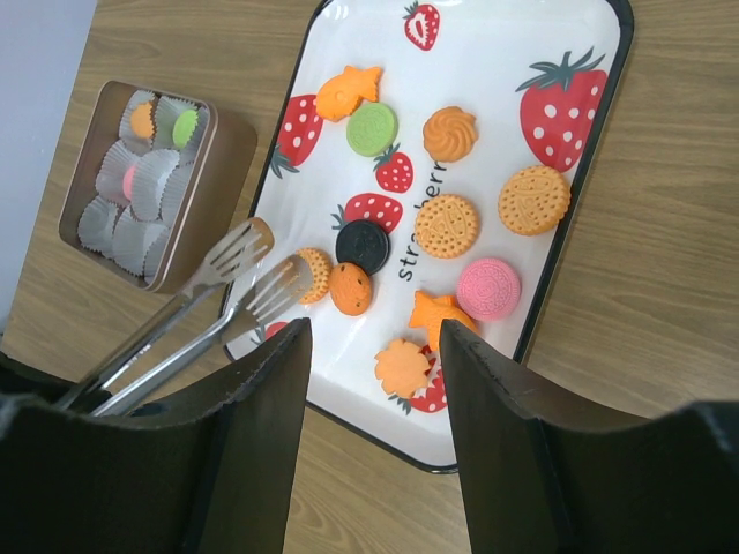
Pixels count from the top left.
If a wipe transition reveals the image starting from the left edge, is the gripper revealed before or after the orange cookie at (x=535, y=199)? before
Someone who gets it right says the orange cookie is on which side of the gripper in the camera view, right or left? right
